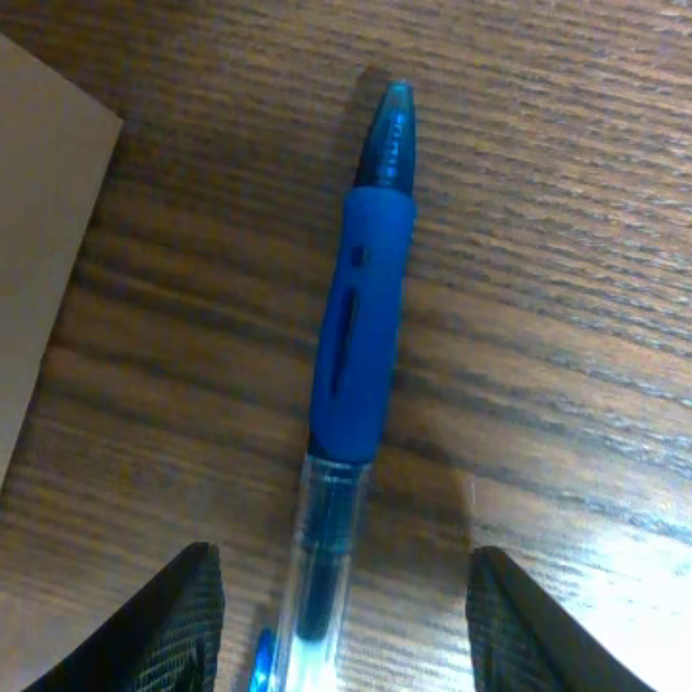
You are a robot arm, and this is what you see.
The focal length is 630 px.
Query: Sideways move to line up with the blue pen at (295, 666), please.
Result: Left 8 millimeters
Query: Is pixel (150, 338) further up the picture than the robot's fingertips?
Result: Yes
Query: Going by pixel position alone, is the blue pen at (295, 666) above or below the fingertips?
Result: Below
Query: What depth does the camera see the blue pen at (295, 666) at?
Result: About 101 millimeters
